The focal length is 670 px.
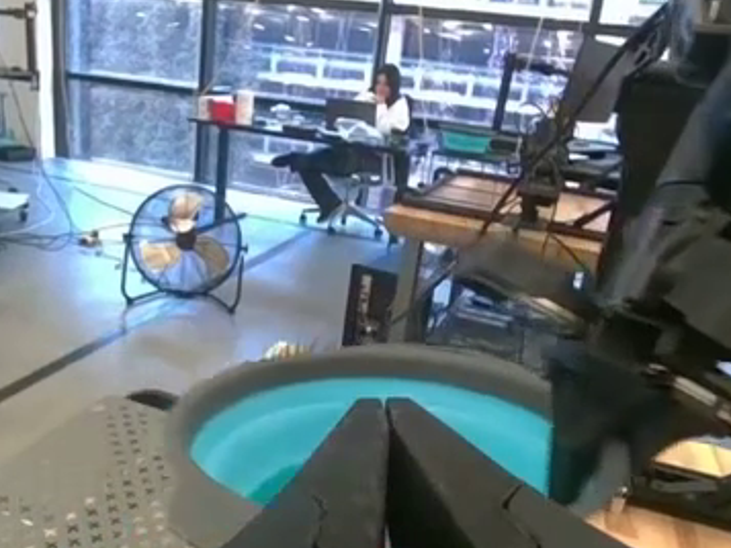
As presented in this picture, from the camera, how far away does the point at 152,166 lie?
5009mm

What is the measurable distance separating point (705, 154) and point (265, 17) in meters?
4.660

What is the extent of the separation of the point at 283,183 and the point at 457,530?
4.522 metres

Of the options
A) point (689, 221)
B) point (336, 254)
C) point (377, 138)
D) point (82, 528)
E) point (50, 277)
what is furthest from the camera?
point (336, 254)

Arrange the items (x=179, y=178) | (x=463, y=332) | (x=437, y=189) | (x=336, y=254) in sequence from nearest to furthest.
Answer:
(x=437, y=189)
(x=463, y=332)
(x=336, y=254)
(x=179, y=178)

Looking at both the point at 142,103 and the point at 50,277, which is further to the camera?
the point at 142,103

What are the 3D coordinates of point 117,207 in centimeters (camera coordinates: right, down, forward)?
(-163.6, -43.7, 431.6)

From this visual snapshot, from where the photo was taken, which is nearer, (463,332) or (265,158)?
(463,332)

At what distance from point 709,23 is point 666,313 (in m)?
0.125

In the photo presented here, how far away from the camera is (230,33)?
15.216 feet

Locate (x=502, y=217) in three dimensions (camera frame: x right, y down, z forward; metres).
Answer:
(0.391, -0.160, 1.941)

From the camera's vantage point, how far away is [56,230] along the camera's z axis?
4008 millimetres

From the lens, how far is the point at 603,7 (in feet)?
12.877

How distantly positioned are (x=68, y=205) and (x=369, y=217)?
6.497 feet

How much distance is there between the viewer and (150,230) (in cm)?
319.7

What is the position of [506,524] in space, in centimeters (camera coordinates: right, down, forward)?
(1.4, 2.5, 6.4)

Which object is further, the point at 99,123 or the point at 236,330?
the point at 99,123

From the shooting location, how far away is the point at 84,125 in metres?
5.096

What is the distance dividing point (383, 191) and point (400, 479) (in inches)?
157.08

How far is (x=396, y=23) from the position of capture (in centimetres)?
431.9

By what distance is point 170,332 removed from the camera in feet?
9.538

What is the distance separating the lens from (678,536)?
628 mm

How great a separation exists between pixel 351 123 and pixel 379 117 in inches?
6.82
